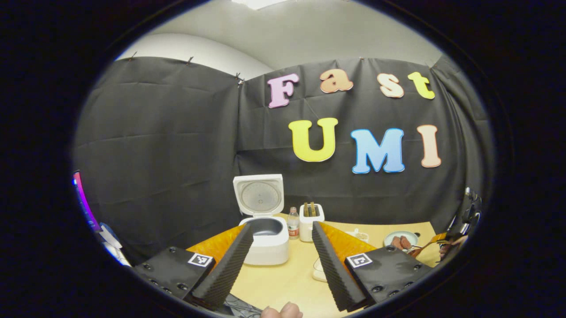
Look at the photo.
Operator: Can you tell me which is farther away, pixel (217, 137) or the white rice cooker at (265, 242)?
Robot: Pixel (217, 137).
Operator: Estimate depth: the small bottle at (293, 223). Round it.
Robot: 70 centimeters.
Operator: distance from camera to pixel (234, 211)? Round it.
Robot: 114 centimeters.
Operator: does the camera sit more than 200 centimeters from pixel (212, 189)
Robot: No.
